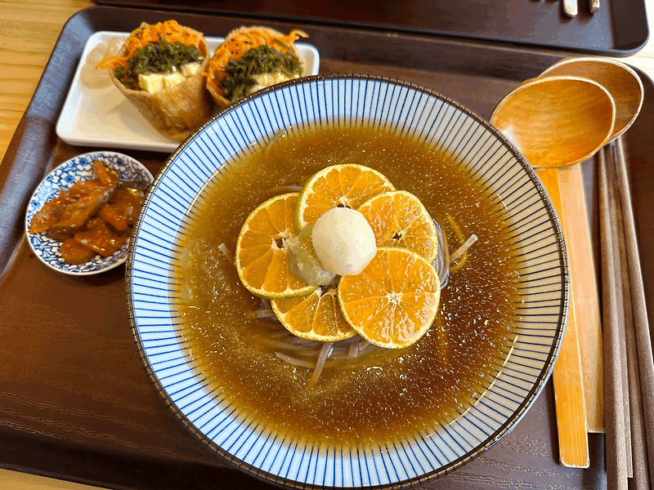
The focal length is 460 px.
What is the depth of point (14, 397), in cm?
24.8
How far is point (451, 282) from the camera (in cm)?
24.5
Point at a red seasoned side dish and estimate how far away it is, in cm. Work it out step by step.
Location: (91, 216)
Opposite edges: (32, 233), (145, 184)
Size in pixels = √((145 - 32)² + (233 - 184)²) = 123 px
Actual size ≈ 7.2 cm
Depth = focal length × actual size / size in pixels = 460 × 7.2 / 123 = 26.9 cm
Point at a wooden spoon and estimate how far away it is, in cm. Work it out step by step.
Location: (553, 144)
Opposite edges: (556, 76), (572, 465)
Size in pixels = √((572 - 556)² + (465 - 76)²) = 389 px
Actual size ≈ 23.2 cm
Depth = focal length × actual size / size in pixels = 460 × 23.2 / 389 = 27.4 cm
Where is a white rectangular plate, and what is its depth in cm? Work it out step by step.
Location: (118, 112)
Opposite edges: (56, 124), (319, 58)
Size in pixels = √((319 - 56)² + (124 - 58)²) = 271 px
Actual size ≈ 18.0 cm
Depth = focal length × actual size / size in pixels = 460 × 18.0 / 271 = 30.6 cm
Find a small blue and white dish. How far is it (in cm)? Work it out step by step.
Location: (66, 182)
Opposite edges: (48, 265), (107, 151)
Size in pixels = √((107 - 48)² + (265 - 151)²) = 128 px
Actual size ≈ 7.8 cm
Depth = focal length × actual size / size in pixels = 460 × 7.8 / 128 = 28.0 cm
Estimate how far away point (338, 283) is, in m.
0.227
